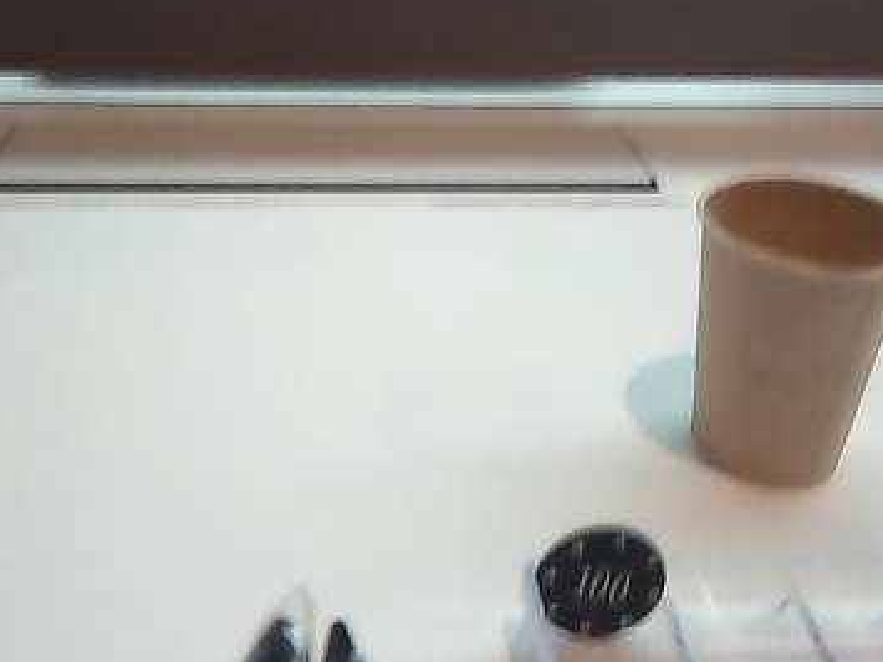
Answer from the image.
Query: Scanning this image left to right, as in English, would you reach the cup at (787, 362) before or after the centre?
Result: After.
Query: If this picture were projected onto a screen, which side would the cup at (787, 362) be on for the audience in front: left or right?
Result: Right.
